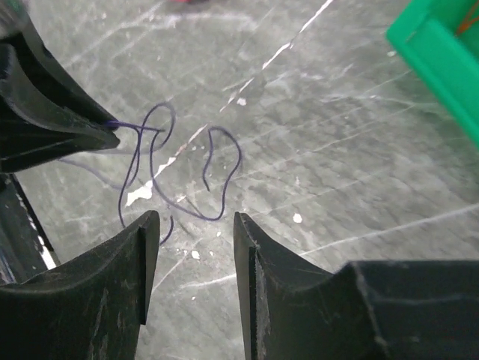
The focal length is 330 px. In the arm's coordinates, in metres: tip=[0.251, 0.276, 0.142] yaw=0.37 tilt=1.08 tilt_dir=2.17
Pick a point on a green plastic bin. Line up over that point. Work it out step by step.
Green plastic bin: pixel (450, 59)
Where the gripper would land: (263, 225)
Error right in the picture ≈ 0.128 m
Error up in the picture ≈ 0.096 m
Picture right, in the arm's axes = (cos(yaw), sin(yaw)) = (cos(0.37), sin(0.37)) = (0.932, 0.362)
Picture up, in the arm's axes = (-sin(yaw), cos(yaw)) = (-0.362, 0.932)
Move = error right · picture right + error up · picture up = 0.128 · (0.932, 0.362) + 0.096 · (-0.362, 0.932) = (0.085, 0.136) m
Goal = tip + move = (0.251, 0.276) + (0.085, 0.136) = (0.336, 0.412) m
Length of the move = √(0.085² + 0.136²) = 0.160 m
Lined up to begin with (within 0.02 m)? 0.160 ≥ 0.02, so no
